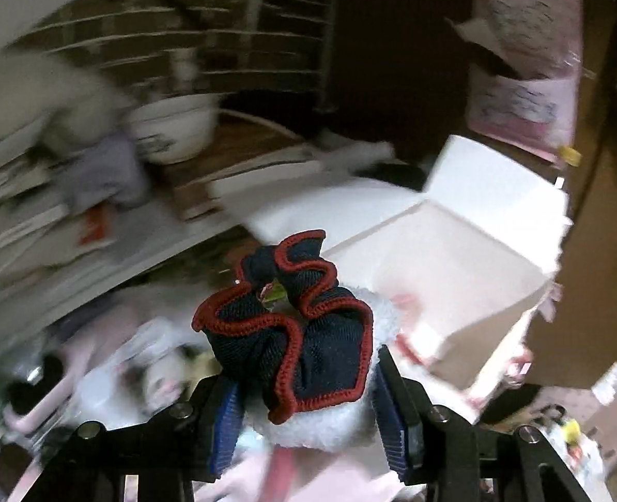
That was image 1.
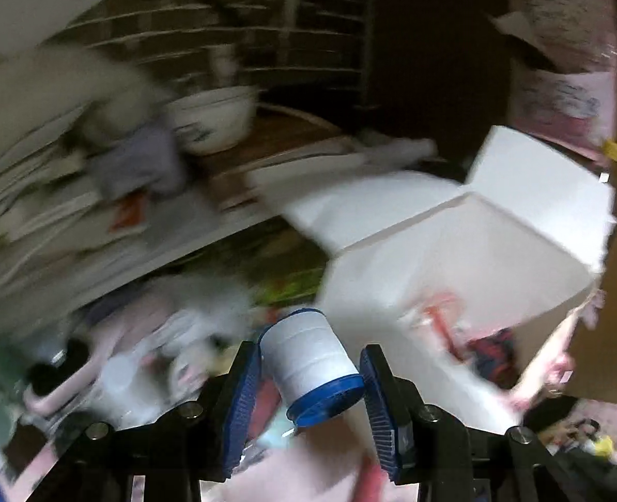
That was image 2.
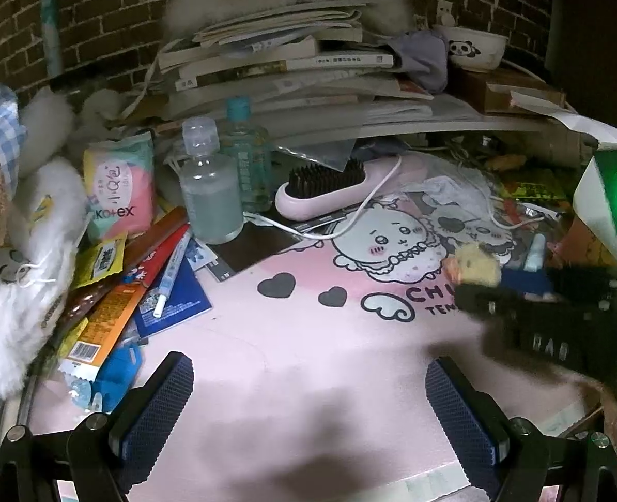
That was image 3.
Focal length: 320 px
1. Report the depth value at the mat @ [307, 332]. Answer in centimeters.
20.8 centimetres
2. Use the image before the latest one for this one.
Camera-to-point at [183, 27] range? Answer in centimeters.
45.4 centimetres
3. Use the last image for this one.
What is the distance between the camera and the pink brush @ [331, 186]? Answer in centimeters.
29.3 centimetres
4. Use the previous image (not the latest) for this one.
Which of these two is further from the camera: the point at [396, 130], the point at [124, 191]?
the point at [396, 130]
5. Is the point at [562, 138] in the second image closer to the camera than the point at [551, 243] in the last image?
no
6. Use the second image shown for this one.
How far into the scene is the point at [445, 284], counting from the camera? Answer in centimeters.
32.4 centimetres
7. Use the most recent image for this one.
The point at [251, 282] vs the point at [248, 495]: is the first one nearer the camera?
no
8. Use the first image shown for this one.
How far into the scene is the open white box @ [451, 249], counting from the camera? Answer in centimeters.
29.2 centimetres
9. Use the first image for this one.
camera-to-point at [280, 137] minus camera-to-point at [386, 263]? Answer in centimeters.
8.4 centimetres
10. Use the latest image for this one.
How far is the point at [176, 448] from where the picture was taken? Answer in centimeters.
14.1 centimetres
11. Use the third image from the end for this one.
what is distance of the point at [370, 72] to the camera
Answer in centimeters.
61.1 centimetres
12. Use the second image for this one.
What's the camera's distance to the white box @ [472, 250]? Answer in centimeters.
28.4 centimetres
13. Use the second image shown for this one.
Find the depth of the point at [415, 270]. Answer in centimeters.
27.7 centimetres
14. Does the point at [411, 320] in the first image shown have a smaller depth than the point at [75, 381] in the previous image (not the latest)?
no
